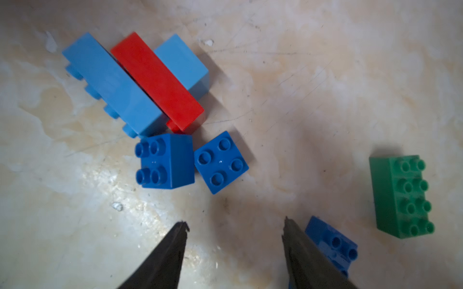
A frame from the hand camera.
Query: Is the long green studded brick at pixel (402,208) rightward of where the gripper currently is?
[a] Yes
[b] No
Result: [a]
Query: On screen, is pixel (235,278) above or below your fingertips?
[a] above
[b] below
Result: [b]
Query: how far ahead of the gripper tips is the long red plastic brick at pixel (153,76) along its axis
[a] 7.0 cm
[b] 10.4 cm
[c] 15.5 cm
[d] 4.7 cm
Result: [d]
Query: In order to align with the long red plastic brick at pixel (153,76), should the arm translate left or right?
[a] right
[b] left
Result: [b]
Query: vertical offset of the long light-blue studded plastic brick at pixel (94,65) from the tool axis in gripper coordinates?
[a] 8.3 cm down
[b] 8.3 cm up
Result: [b]
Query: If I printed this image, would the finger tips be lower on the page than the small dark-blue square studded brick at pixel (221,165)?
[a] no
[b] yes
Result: [b]
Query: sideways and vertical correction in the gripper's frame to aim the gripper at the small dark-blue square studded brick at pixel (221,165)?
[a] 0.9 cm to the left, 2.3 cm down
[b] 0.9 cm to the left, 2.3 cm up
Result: [b]
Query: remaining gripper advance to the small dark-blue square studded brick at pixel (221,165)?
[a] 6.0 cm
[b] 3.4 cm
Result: [b]
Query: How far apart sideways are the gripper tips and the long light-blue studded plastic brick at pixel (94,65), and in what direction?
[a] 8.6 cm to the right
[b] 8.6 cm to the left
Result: [b]
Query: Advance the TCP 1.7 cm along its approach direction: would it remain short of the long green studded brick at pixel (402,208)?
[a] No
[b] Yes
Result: [b]
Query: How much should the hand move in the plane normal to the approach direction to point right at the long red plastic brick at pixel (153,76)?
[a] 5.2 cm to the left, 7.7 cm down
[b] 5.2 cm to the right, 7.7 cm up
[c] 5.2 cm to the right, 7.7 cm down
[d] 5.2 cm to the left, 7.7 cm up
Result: [d]
